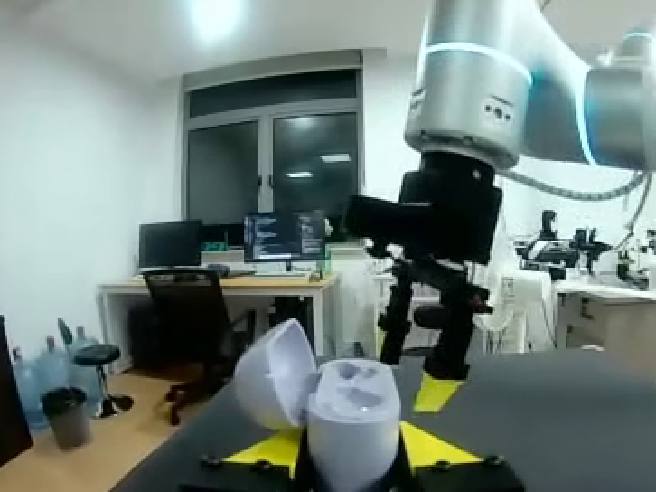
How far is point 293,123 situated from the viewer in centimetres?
311.9

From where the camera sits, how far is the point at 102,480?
3.966 ft

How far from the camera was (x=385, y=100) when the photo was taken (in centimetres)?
283.8

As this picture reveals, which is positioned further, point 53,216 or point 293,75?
point 293,75

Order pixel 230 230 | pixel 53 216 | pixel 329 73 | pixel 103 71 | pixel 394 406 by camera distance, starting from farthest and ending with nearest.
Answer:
pixel 230 230 → pixel 329 73 → pixel 103 71 → pixel 53 216 → pixel 394 406

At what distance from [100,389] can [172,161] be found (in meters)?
2.11

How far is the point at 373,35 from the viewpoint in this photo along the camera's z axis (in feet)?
8.29

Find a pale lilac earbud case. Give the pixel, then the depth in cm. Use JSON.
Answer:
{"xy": [353, 404], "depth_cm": 9.2}

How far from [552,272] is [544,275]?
0.65m

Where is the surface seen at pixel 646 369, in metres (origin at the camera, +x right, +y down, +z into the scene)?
(1.314, 0.479, 1.100)

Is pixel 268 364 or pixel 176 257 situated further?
pixel 176 257

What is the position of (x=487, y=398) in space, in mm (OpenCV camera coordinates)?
(216, 206, 456)

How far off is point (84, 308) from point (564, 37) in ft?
13.05

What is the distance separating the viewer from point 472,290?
0.24 meters

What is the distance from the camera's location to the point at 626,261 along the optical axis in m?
1.93

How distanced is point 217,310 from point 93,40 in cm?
218.6

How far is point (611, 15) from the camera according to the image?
64.54 inches

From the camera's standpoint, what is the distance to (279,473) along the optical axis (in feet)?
0.25
